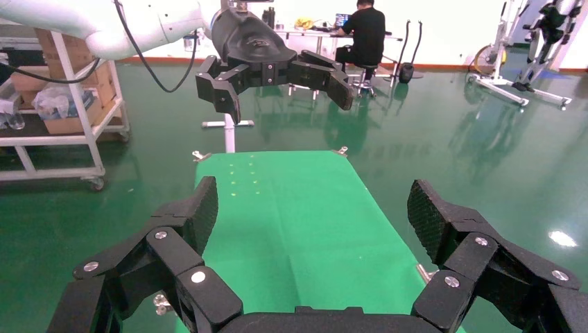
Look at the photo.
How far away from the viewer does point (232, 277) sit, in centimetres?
Roughly 78.1 centimetres from the viewpoint.

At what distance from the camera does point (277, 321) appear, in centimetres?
I'd say 6.8 centimetres.

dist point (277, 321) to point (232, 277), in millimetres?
Roughly 771 millimetres.

